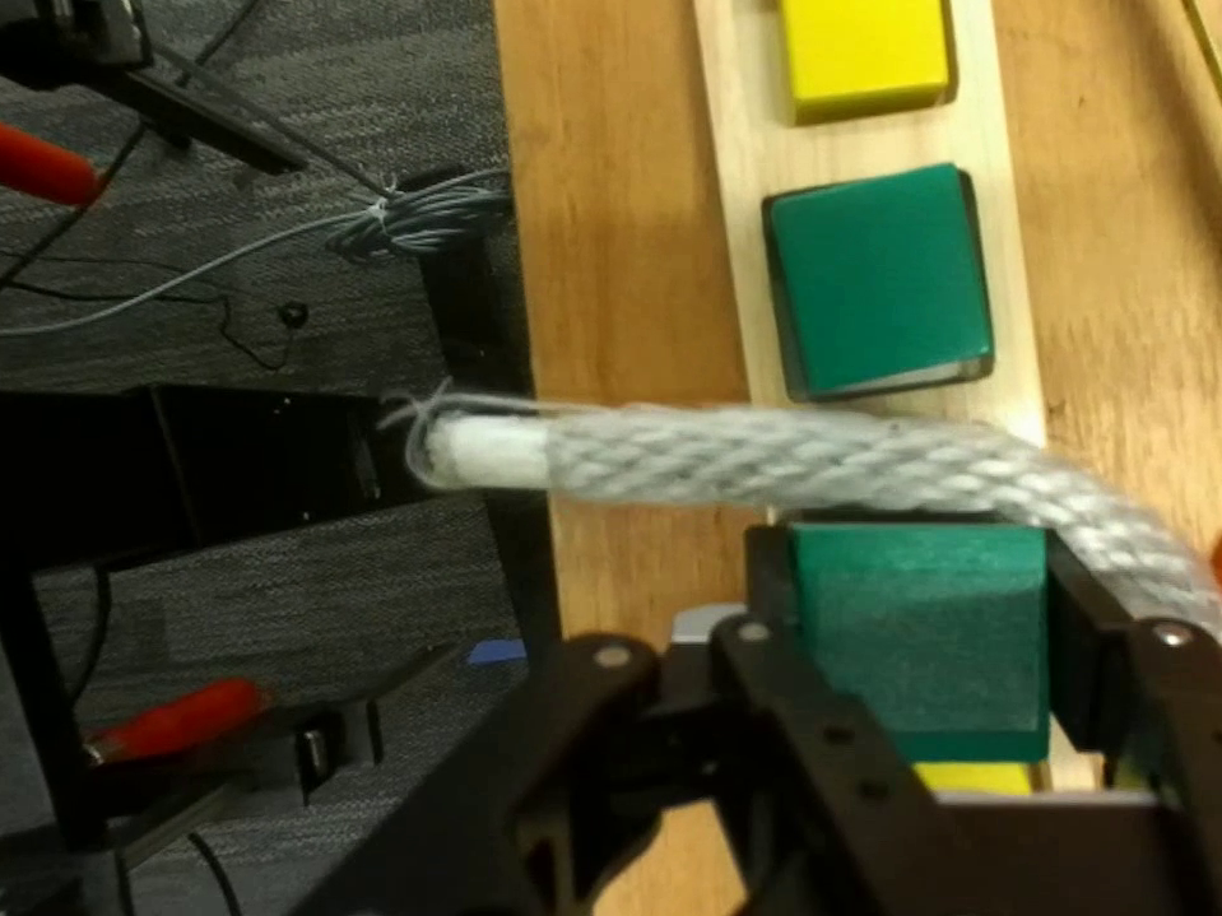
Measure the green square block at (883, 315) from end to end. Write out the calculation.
True size ≈ 3.6 cm
Opposite edges: (864, 180), (894, 389)
Apparent size = √((894 - 864)² + (389 - 180)²) = 211 px
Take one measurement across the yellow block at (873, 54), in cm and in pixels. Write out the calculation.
True size ≈ 2.8 cm
Opposite edges: (789, 62), (946, 48)
Apparent size = √((946 - 789)² + (62 - 48)²) = 158 px
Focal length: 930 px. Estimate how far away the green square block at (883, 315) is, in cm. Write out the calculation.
Distance from the camera = focal length · true size / apparent size = 930 · 3.6 / 211 = 15.9 cm
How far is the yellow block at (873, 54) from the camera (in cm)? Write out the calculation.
Distance from the camera = focal length · true size / apparent size = 930 · 2.8 / 158 = 16.5 cm
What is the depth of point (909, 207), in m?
0.157
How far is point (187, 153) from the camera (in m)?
1.097
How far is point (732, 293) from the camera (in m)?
0.185
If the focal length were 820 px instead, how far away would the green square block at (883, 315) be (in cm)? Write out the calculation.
Distance from the camera = focal length · true size / apparent size = 820 · 3.6 / 211 = 14.0 cm
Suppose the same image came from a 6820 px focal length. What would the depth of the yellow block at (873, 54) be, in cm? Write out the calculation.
Distance from the camera = focal length · true size / apparent size = 6820 · 2.8 / 158 = 120.9 cm
